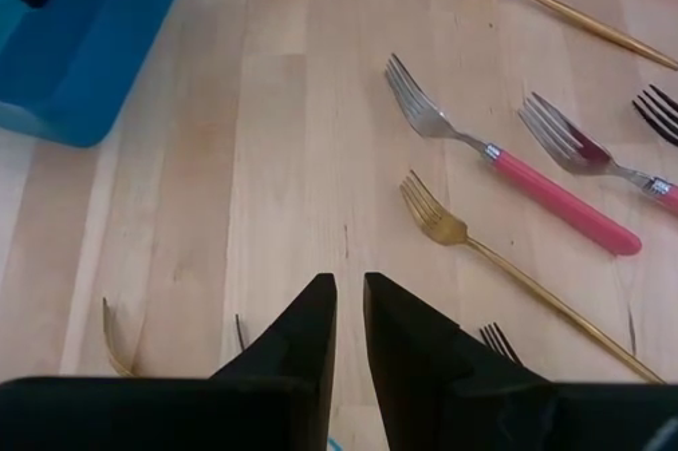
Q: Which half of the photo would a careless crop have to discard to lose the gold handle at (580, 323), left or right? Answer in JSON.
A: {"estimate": "right"}
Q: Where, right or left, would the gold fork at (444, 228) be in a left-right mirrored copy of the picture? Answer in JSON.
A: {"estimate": "left"}
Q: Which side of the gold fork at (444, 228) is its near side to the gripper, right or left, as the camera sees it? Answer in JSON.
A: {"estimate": "left"}
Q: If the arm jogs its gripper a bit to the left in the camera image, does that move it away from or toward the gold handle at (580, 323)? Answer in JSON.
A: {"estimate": "away from"}
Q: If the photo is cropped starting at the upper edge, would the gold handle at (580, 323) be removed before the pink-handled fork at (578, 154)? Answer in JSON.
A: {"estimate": "no"}
